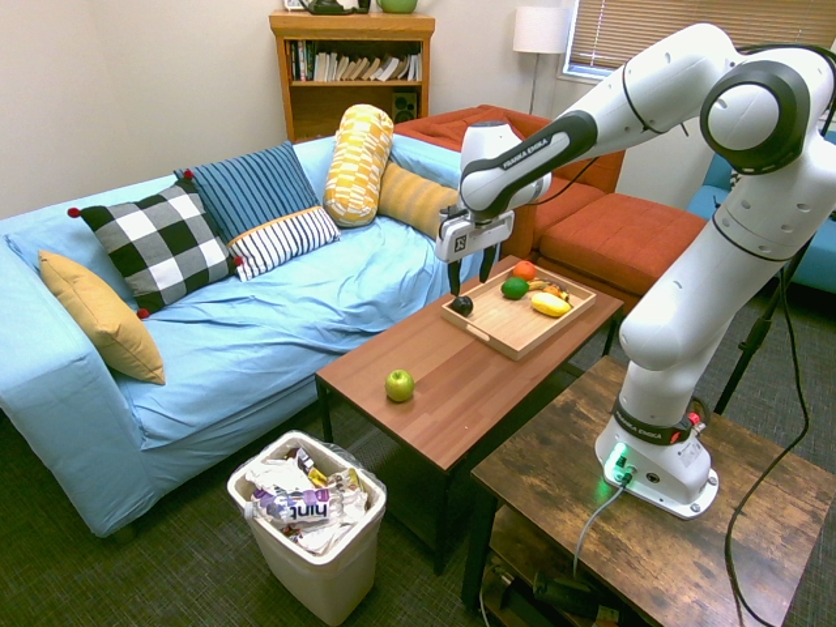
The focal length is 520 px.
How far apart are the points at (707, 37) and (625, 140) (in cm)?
15.3
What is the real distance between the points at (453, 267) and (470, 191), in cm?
23.0
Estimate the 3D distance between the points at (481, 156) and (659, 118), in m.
0.322
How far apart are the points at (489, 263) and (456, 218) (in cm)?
16.9
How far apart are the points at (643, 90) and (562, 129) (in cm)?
11.4
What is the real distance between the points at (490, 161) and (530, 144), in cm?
7.9
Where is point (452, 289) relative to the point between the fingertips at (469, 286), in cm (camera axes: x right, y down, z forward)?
-3.9, 0.7, -2.9
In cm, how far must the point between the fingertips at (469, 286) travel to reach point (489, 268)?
5.9
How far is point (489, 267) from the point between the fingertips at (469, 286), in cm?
6.1
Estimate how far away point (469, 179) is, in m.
0.872
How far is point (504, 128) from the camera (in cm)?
94.0
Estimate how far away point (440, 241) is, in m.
1.019
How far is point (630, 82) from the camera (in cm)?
69.7
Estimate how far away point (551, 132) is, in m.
0.764
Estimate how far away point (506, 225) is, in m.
1.110
